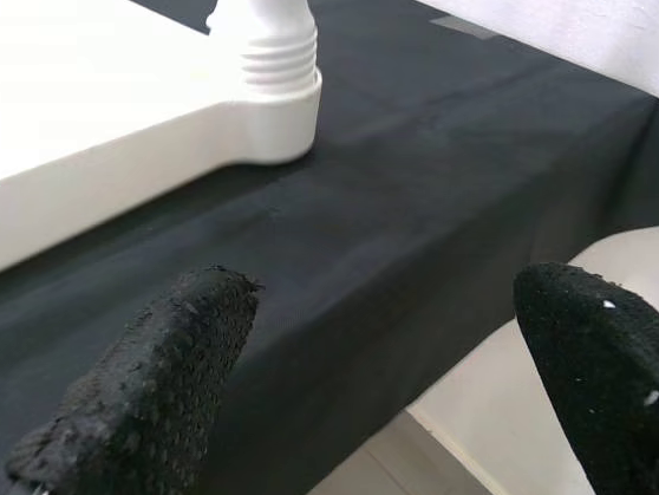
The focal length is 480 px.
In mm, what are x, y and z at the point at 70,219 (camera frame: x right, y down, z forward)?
(-109, -12, 203)

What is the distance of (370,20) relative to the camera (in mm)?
435

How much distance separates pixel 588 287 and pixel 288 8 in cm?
19.0

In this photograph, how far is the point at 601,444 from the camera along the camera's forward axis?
7.2cm

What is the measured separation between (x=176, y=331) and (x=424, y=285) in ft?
0.564

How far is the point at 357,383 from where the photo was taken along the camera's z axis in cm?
21.9

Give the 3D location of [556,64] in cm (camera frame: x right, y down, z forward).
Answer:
(19.0, -15.3, 39.2)

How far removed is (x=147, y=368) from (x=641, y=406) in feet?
0.217

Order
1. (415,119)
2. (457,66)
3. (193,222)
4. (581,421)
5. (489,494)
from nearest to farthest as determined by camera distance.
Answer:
(581,421) < (193,222) < (415,119) < (457,66) < (489,494)

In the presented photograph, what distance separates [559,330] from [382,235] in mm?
136

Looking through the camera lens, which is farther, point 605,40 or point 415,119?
point 605,40

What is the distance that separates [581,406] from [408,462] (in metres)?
0.833

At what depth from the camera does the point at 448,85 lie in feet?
1.122

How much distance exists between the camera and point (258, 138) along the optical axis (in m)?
0.241

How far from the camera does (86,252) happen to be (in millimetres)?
197

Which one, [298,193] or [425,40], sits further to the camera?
[425,40]

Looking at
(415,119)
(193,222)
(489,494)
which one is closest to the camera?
(193,222)

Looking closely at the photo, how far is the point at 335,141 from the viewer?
27.1 cm

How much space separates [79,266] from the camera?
19.1 centimetres

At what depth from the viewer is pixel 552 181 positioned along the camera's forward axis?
28.7 cm

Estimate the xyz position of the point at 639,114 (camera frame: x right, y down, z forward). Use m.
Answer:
(0.231, -0.100, 0.348)

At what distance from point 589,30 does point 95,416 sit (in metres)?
0.449

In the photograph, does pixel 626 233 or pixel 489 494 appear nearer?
pixel 626 233
